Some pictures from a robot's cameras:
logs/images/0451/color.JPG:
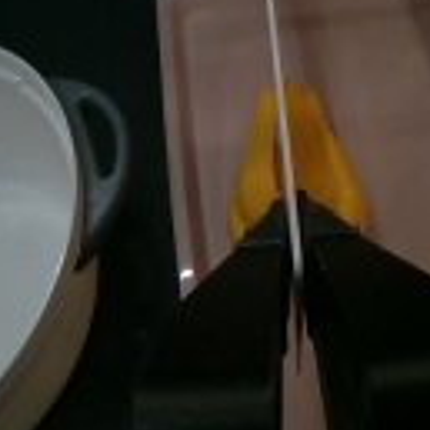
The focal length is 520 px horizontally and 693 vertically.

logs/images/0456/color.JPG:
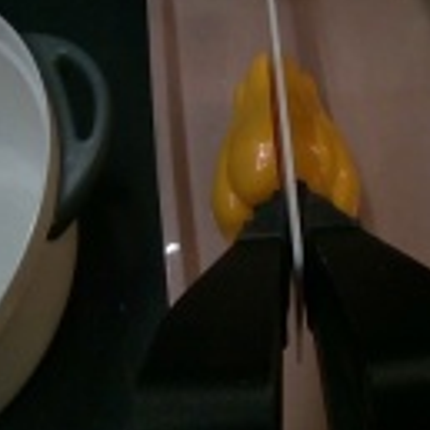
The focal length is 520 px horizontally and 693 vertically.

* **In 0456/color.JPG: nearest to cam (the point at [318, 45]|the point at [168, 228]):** The point at [168, 228].
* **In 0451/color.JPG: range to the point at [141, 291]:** 0.236 m.
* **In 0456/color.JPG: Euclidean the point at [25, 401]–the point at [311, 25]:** 0.175 m.
